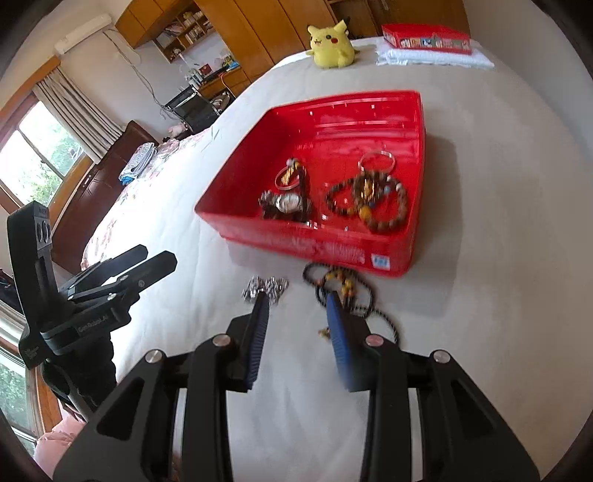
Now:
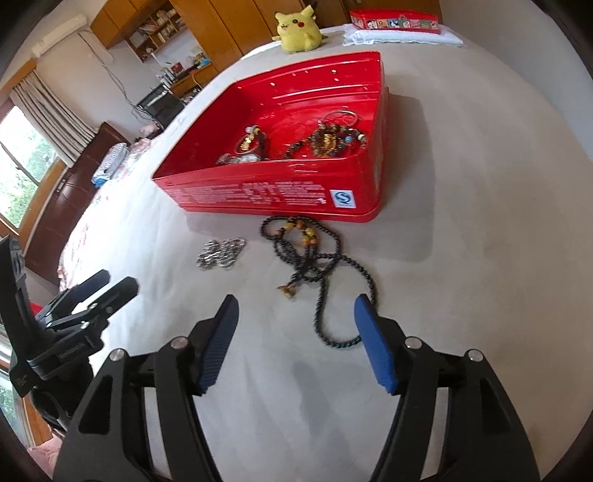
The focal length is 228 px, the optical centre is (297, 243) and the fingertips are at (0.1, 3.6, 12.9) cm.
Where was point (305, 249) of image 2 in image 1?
[343, 299]
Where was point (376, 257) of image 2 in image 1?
[404, 312]
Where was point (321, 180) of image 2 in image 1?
[363, 246]
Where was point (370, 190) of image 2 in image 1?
[404, 255]
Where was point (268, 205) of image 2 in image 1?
[310, 252]
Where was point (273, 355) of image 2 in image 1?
[311, 388]
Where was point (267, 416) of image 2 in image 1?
[301, 433]
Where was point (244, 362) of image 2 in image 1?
[284, 390]
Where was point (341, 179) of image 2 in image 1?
[381, 246]
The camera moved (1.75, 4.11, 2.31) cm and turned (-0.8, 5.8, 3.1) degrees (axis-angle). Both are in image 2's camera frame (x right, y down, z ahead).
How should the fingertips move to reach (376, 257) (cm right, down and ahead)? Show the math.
Same point in image 1: (404, 312)
Lens distortion: too large to triangulate
Depth by eye ≈ 15.7 cm
Right of the camera ≈ 5.7 cm
Down from the camera ≈ 1.1 cm
Offset = (right, down, depth) − fingertips = (5.7, 1.1, 15.7) − (0.1, 3.6, 12.9) = (5.6, -2.5, 2.8) cm
If I closed now, would that point be between the fingertips? no
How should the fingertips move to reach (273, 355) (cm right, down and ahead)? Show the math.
Same point in image 1: (311, 388)
Lens distortion: too large to triangulate
Depth by eye ≈ 14.8 cm
Right of the camera ≈ -1.7 cm
Down from the camera ≈ 8.0 cm
Offset = (right, down, depth) − fingertips = (-1.7, 8.0, 14.8) − (0.1, 3.6, 12.9) = (-1.8, 4.4, 1.9) cm
If I closed now, would that point be between the fingertips? no
